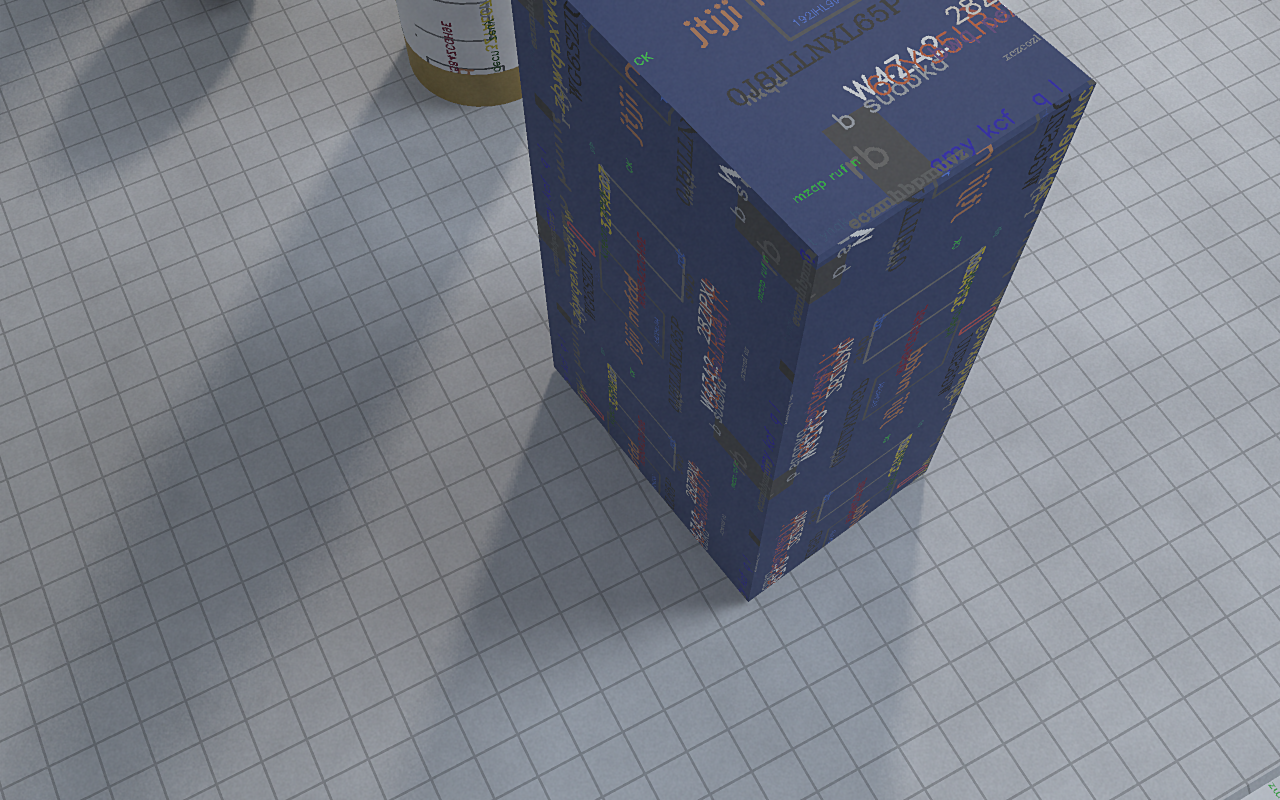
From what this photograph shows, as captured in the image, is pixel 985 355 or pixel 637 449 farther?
pixel 985 355

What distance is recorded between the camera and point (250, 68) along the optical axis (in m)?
0.435

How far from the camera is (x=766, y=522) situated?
301 mm

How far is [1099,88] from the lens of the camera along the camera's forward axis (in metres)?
0.430

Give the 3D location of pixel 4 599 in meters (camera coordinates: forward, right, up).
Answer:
(0.347, -0.167, -0.052)

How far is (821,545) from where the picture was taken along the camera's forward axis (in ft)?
1.150

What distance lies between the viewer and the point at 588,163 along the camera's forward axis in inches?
10.57

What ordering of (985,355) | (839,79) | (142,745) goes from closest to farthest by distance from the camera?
(839,79), (142,745), (985,355)

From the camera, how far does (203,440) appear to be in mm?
370

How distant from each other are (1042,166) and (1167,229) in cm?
18.5

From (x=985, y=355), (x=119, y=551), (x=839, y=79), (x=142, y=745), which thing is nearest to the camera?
(x=839, y=79)

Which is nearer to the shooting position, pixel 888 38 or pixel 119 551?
pixel 888 38

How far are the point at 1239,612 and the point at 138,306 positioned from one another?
0.319m

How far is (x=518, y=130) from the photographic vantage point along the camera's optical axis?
42.2cm

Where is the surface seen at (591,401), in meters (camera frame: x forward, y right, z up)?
(0.366, -0.013, 0.000)

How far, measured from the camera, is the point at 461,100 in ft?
1.395

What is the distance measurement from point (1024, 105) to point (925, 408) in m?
0.104

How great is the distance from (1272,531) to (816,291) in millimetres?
205

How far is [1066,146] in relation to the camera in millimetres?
241

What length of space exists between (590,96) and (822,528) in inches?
5.44

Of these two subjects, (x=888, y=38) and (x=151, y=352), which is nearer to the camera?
(x=888, y=38)

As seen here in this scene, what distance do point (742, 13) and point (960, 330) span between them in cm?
9.0

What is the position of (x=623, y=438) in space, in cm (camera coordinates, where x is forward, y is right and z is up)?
(36.0, -0.4, -1.0)
